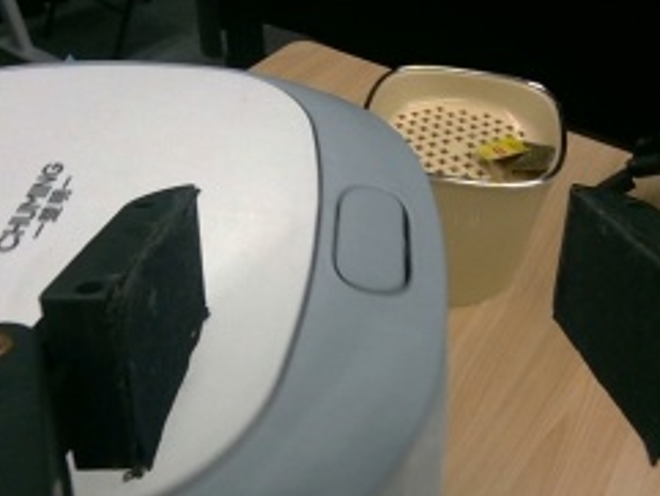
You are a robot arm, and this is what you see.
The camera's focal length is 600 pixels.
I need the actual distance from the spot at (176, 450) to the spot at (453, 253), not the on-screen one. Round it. ~33 cm
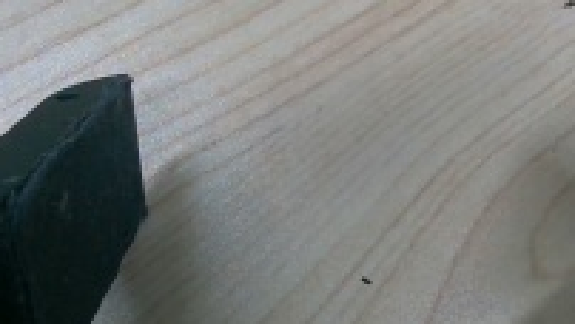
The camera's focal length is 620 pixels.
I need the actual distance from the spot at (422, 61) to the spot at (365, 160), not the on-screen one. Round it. ~2 cm
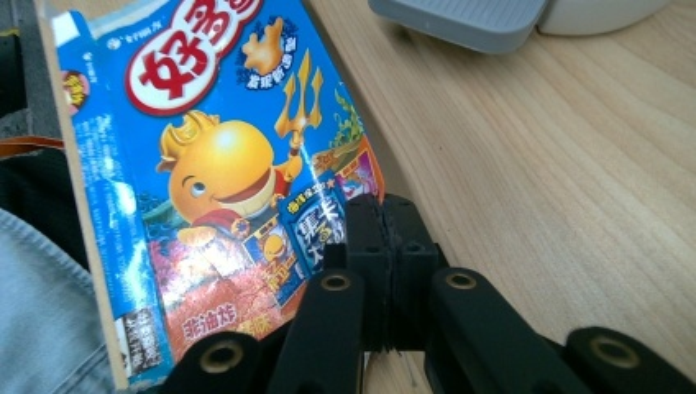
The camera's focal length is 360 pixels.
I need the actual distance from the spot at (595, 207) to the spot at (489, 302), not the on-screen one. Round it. ~9 cm
